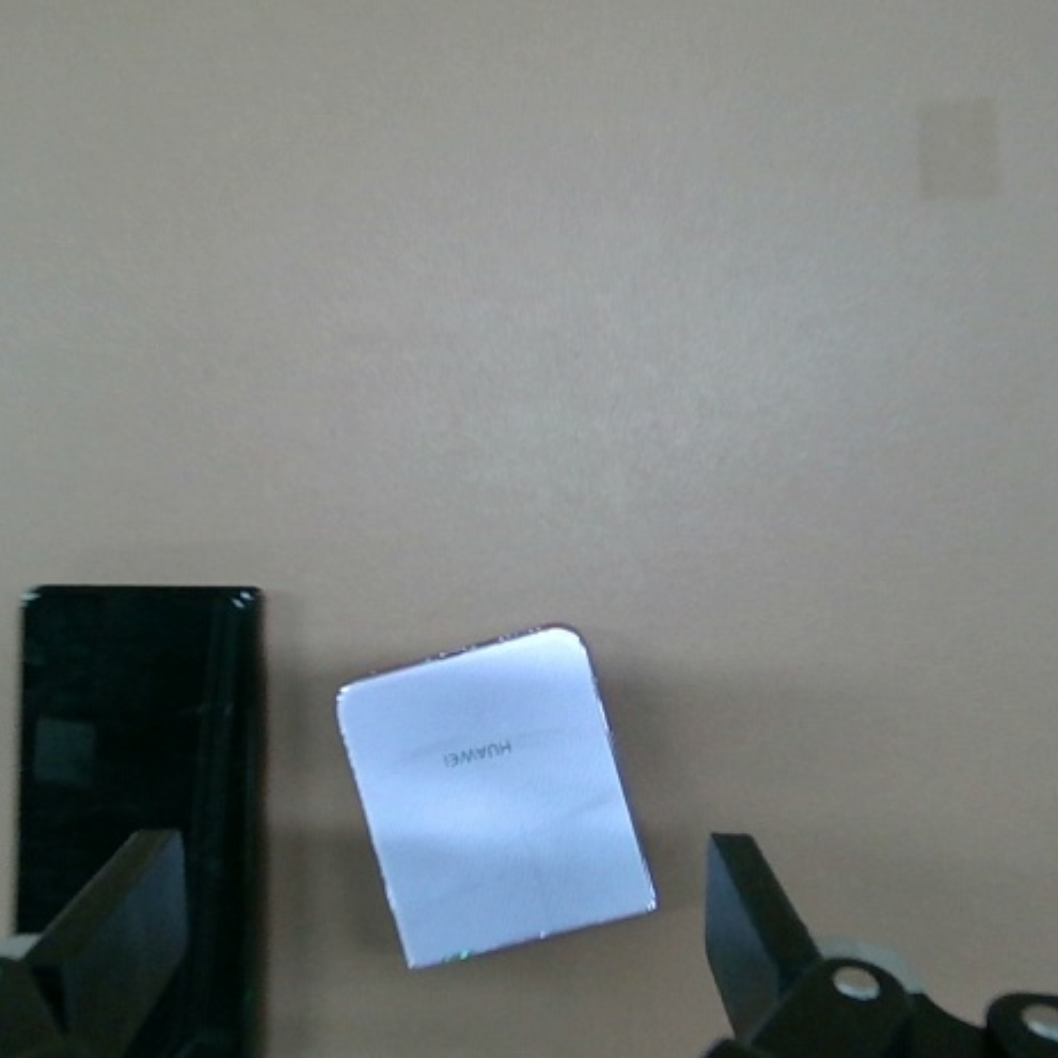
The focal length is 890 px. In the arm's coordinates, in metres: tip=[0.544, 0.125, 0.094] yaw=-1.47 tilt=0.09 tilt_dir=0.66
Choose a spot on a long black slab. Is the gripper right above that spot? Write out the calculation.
Long black slab: pixel (140, 740)
Where the gripper would land: (479, 736)
Offset right in the image ≈ -0.101 m
Offset up in the image ≈ -0.002 m
Image right, in the arm's axes = (cos(yaw), sin(yaw)) = (cos(-1.47), sin(-1.47)) = (0.101, -0.995)
Image up, in the arm's axes = (-sin(yaw), cos(yaw)) = (0.995, 0.101)
Move = offset right · image right + offset up · image up = -0.101 · (0.101, -0.995) + (-0.002) · (0.995, 0.101) = (-0.012, 0.100) m
Goal = tip + move = (0.544, 0.125) + (-0.012, 0.100) = (0.532, 0.225) m
Length of the move = √((-0.012)² + 0.100²) = 0.101 m
Lined up (within 0.02 m)? 0.101 ≥ 0.02, so no
